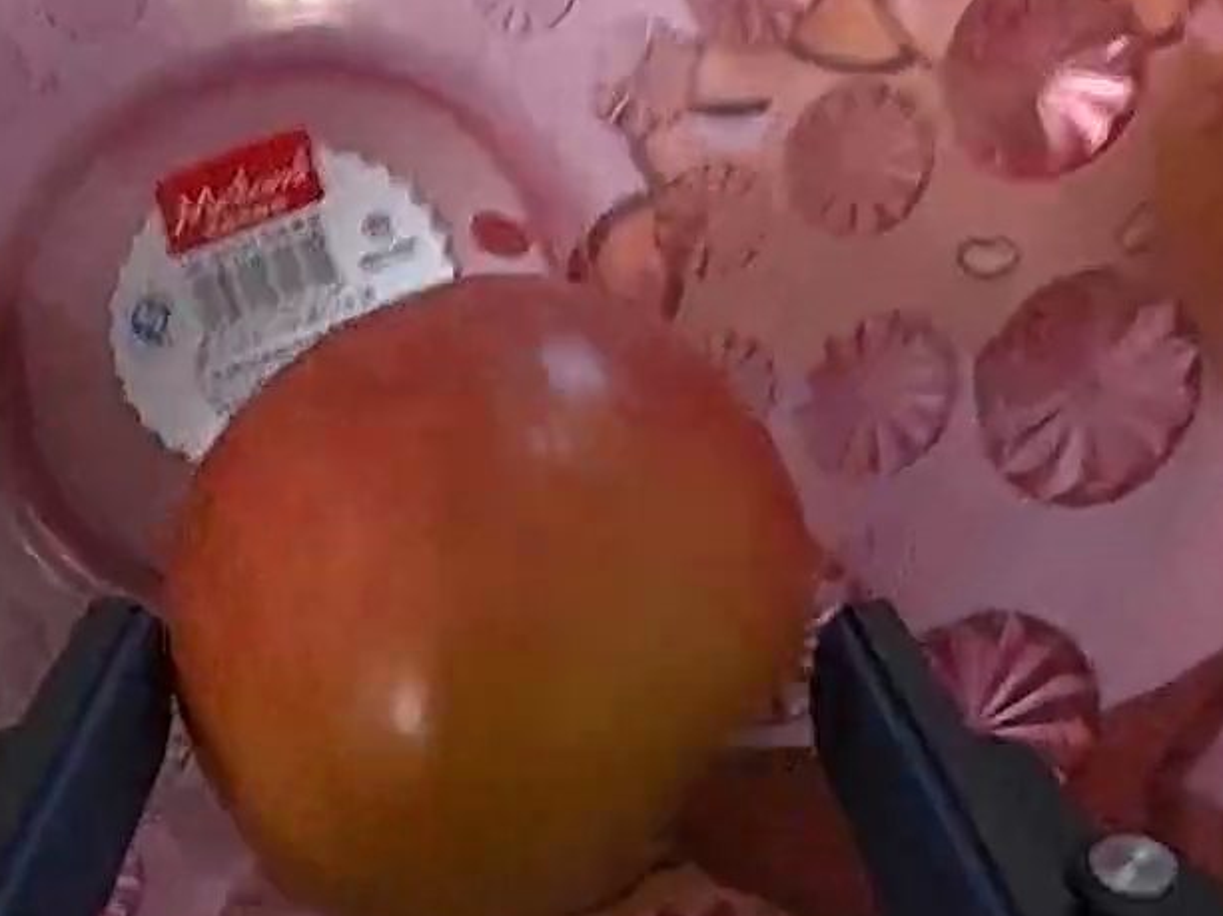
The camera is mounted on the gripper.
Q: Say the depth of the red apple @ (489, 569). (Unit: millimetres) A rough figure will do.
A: approximately 90 millimeters
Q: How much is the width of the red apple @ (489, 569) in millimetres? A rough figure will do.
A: approximately 51 millimeters
